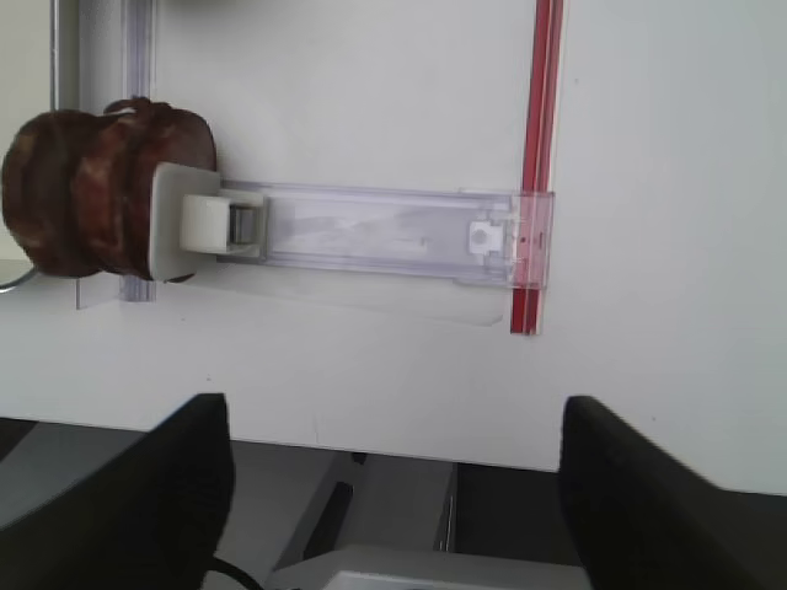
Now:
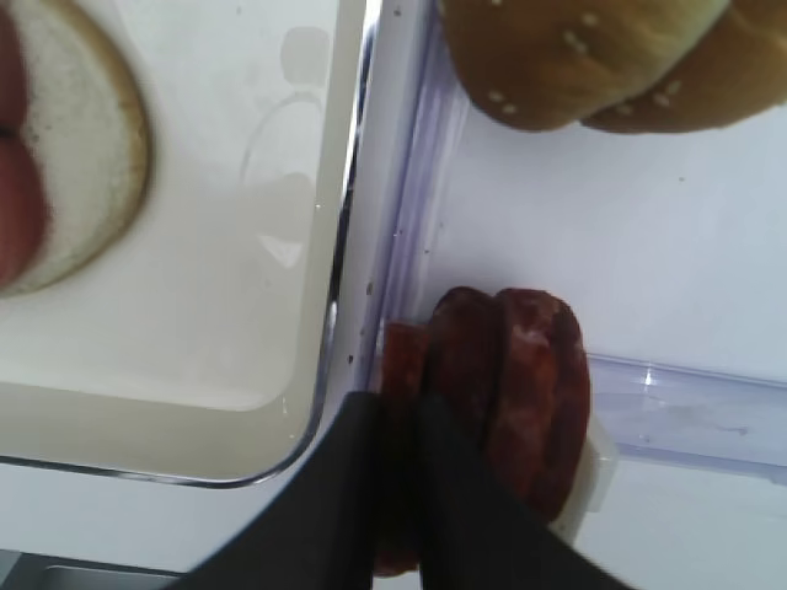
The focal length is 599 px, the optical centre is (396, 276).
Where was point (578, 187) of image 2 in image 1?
[244, 54]
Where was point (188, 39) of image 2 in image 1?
out of view
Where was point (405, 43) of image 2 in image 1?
out of view
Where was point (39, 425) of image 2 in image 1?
out of view
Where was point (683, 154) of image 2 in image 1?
[310, 20]
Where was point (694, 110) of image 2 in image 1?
out of view
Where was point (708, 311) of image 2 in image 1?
[364, 139]
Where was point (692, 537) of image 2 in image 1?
[414, 351]
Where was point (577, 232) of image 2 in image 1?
[251, 89]
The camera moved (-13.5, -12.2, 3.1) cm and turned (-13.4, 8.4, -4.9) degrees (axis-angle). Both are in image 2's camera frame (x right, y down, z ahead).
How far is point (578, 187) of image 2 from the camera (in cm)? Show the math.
Match in image 1: (244, 54)
Lens distortion: small
Corrected for the turn = (244, 54) rotated by (13.4, -8.4, 4.9) degrees = (148, -161)
Disparity in x = 148 − 578 = -430 px
Pixels from centre = 148 − 396 = -248 px
Depth = (focal length × move right − pixels from centre × move ahead) / disparity = (599 × (-13.5) − (-248) × 3.1) / (-430) = (-8086.5 − (-768.8)) / (-430) = -7317.7 / (-430) = 17.0 cm
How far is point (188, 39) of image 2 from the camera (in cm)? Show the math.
Match in image 1: out of view, so can't triangulate
Depth ≈ 15.4 cm
